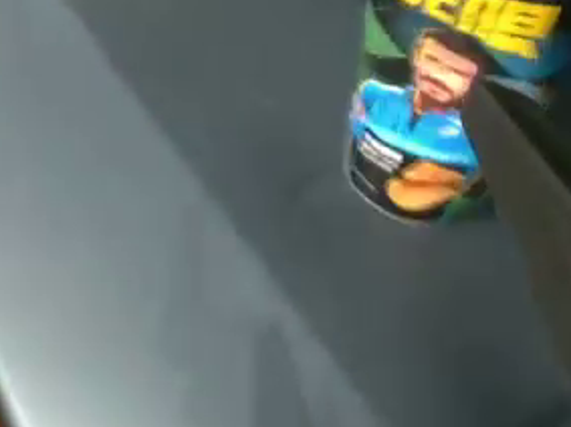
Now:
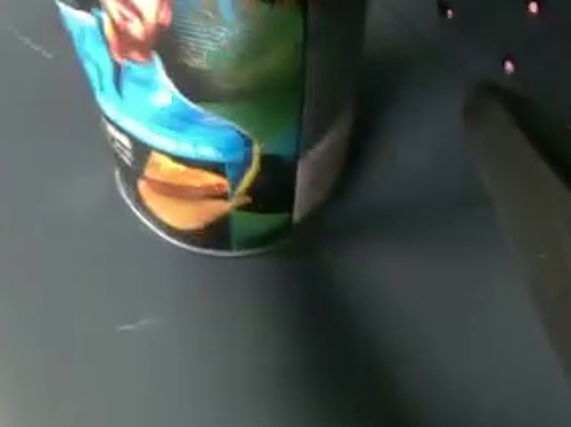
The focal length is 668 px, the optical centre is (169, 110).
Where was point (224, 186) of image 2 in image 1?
[461, 181]
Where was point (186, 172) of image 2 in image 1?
[443, 172]
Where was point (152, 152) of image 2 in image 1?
[422, 161]
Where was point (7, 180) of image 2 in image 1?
[259, 186]
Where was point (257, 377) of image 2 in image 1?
[460, 295]
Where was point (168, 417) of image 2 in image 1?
[412, 322]
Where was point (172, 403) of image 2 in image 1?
[412, 314]
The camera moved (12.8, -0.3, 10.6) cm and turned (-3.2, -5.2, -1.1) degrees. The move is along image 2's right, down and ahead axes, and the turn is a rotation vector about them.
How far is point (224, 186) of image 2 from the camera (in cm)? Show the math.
Same point in image 1: (461, 181)
Lens distortion: small
Without the rotation = (461, 181) rotated by (3.2, 5.2, 1.1) degrees = (534, 152)
Disparity in x = 534 - 224 = 310 px
Pixels from centre = 534 - 169 = 365 px
Depth = (focal length × move right - pixels from centre × move ahead) / disparity = (668 × 12.8 - 365 × 10.6) / 310 = (8550.4 - 3869) / 310 = 4681.4 / 310 = 15.1 cm
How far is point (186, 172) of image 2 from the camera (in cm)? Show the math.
Same point in image 1: (443, 172)
Lens distortion: small
Without the rotation = (443, 172) rotated by (3.2, 5.2, 1.1) degrees = (515, 142)
Disparity in x = 515 - 186 = 329 px
Pixels from centre = 515 - 169 = 346 px
Depth = (focal length × move right - pixels from centre × move ahead) / disparity = (668 × 12.8 - 346 × 10.6) / 329 = (8550.4 - 3667.6) / 329 = 4882.8 / 329 = 14.8 cm
